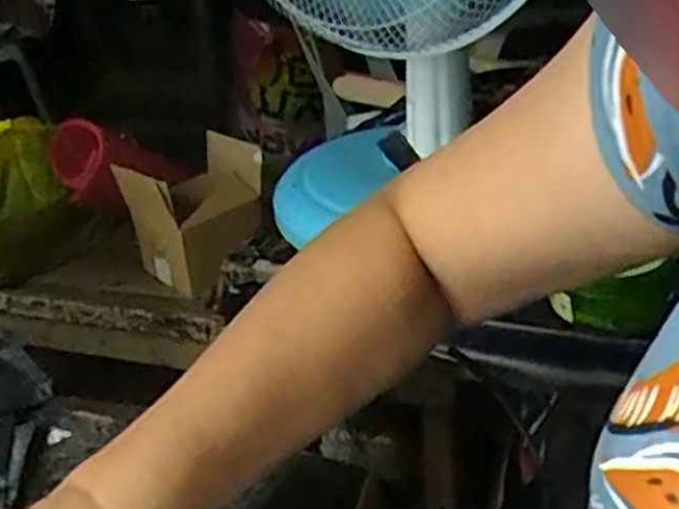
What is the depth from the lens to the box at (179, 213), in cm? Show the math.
Edge pixels: (257, 146), (178, 295)
Real size across the line of sight ~ 22.5 cm
Size in pixels = sqrt((257 - 178)**2 + (295 - 146)**2) = 169 px
Focal length ~ 800 px
Depth = focal length * real size / size in pixels = 800 * 22.5 / 169 = 106.5 cm
